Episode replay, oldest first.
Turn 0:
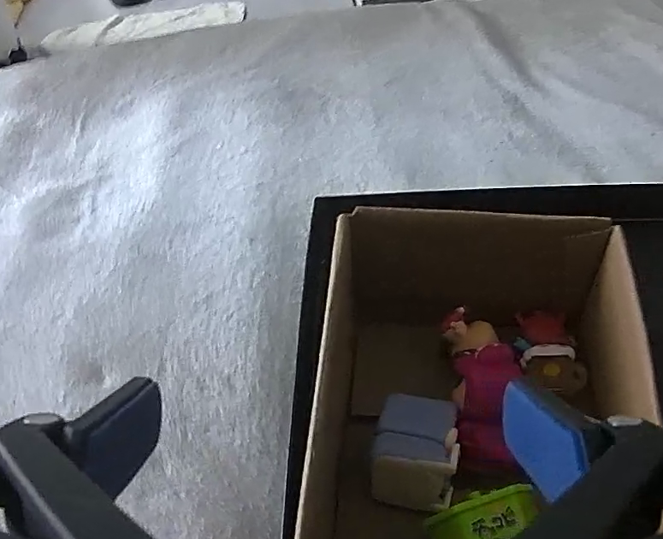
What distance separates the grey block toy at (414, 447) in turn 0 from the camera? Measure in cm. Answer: Roughly 27.7 cm
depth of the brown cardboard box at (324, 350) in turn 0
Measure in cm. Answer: Roughly 26.6 cm
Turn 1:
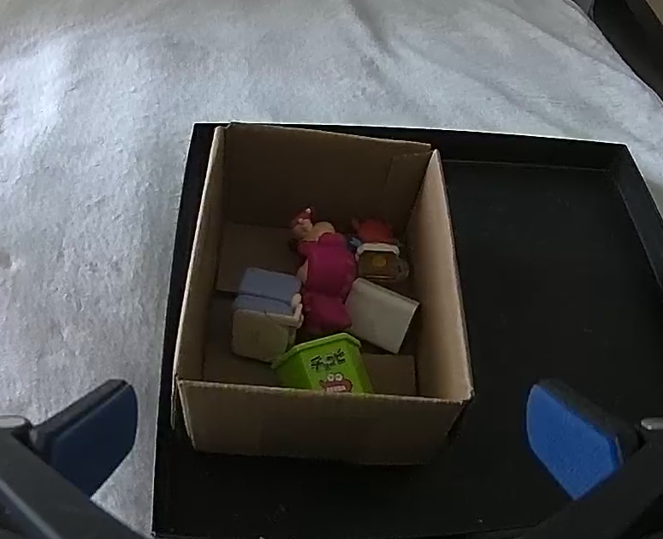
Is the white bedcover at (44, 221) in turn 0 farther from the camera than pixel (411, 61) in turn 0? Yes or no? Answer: No
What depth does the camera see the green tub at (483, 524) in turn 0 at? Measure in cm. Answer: Roughly 24.4 cm
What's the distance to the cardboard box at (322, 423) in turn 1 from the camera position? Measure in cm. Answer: Roughly 30.4 cm
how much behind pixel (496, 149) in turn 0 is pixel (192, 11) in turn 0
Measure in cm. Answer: Roughly 120.2 cm
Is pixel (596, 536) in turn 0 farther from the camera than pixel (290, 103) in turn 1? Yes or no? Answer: No
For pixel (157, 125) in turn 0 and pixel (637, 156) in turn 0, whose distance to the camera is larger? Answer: Pixel (157, 125) in turn 0
